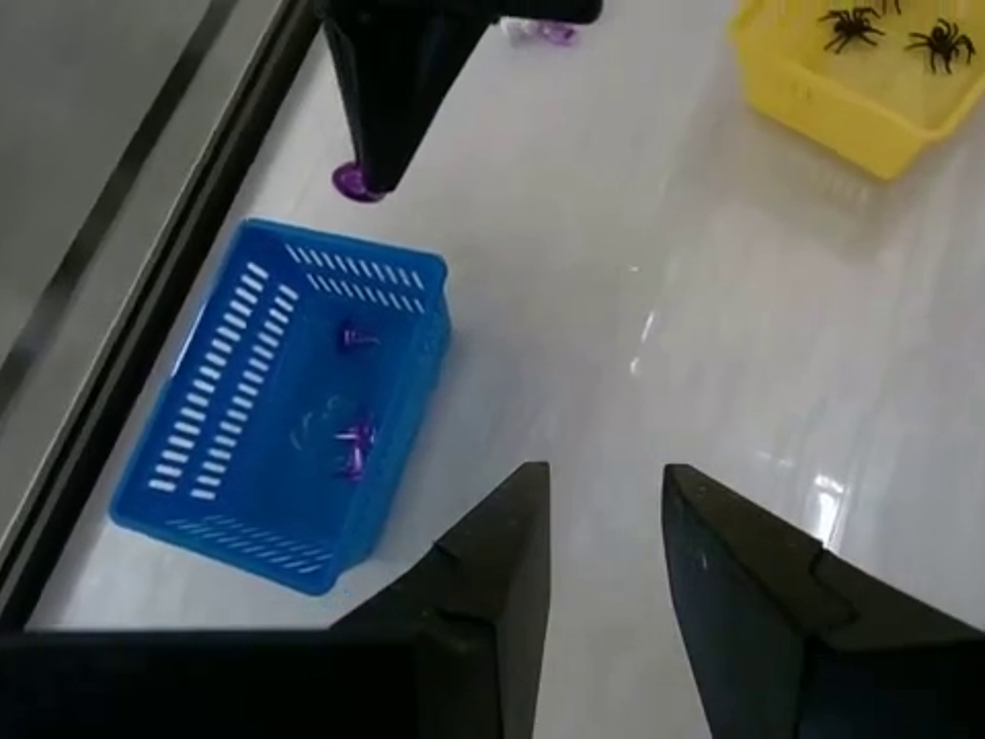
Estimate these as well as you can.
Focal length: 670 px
(1) For alignment with the small black spider located at 854,29, is a left correction of the hand required?
Solution: No.
(2) What left-right shift would put the TCP in line with the black toy spider located at 944,42?
Solution: Right: 0.199 metres.
(3) What distance is the blue basket located at 239,491 from the robot's fingertips?
Solution: 0.283 metres.
(4) Robot, how far forward along the approach axis is the small black spider located at 854,29 from your fingertips?
Solution: 0.307 metres.
(5) If the end effector travels 0.1 metres straight along where it's pointed, does it stop short of the yellow basket located at 862,99?
Solution: Yes.
